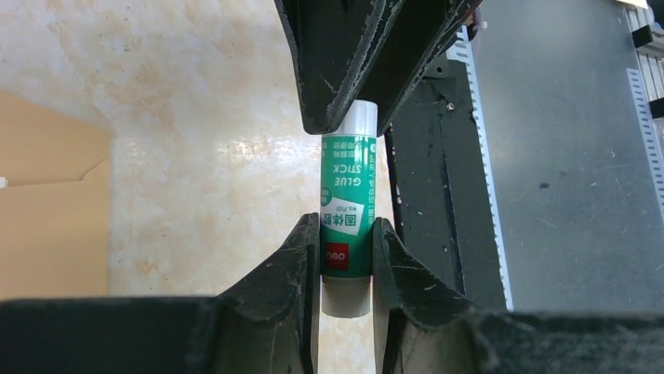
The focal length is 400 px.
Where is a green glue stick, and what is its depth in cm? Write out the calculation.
Pixel: (349, 143)
Endpoints: (344, 317), (349, 108)
Apparent size = sqrt((349 - 344)^2 + (317 - 108)^2) = 209 px
Physical size: about 7.0 cm
Depth = focal length * physical size / apparent size = 400 * 7.0 / 209 = 13.4 cm
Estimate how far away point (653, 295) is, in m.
0.539
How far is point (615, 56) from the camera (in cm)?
63.0
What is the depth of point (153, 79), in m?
0.300
